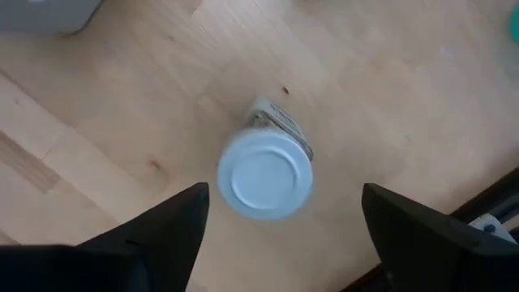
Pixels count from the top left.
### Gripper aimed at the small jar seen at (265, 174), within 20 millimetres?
Yep

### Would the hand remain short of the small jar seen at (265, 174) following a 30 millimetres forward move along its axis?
Nope

